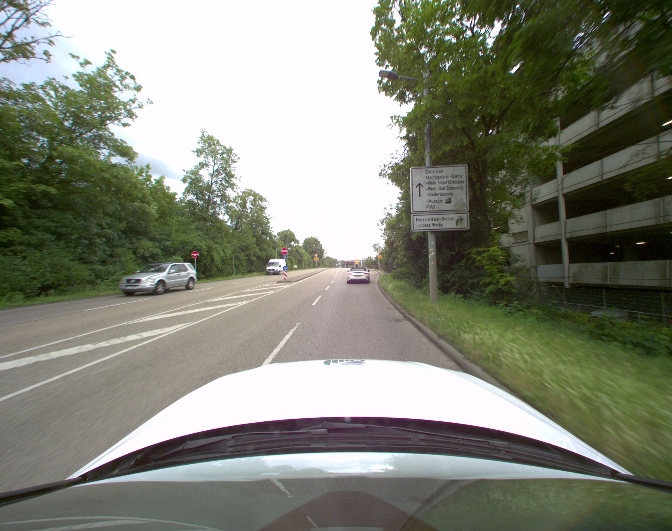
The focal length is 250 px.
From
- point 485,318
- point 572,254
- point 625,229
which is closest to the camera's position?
point 485,318

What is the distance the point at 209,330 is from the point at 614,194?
23877 millimetres

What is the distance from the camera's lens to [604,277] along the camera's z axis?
14.0m

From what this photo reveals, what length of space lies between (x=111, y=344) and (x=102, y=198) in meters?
14.9

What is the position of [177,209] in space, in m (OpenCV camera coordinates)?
(-17.64, -5.87, 27.19)

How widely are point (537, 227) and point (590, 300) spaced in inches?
239

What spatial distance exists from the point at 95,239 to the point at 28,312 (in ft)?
26.7

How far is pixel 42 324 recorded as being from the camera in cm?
654

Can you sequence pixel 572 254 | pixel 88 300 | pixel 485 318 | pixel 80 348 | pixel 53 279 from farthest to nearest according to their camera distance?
pixel 572 254 > pixel 53 279 > pixel 88 300 > pixel 485 318 > pixel 80 348

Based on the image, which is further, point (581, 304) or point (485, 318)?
point (581, 304)

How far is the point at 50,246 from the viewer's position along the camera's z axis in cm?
1228

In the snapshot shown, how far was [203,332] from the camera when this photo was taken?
5726 mm

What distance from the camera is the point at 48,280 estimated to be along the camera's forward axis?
38.6 ft

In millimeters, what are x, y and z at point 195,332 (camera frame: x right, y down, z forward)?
(-3361, 1549, 5816)

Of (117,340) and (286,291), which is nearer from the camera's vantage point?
(117,340)

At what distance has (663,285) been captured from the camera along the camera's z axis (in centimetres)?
1157

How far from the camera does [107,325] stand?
21.1 ft

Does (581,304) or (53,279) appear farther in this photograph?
(581,304)

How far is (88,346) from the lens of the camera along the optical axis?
191 inches

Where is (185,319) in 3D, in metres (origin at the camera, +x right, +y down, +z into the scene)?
(-4.38, 1.53, 7.09)

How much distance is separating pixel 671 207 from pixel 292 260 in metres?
69.0

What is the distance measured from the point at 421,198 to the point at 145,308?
1023 centimetres

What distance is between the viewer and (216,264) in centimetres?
2832
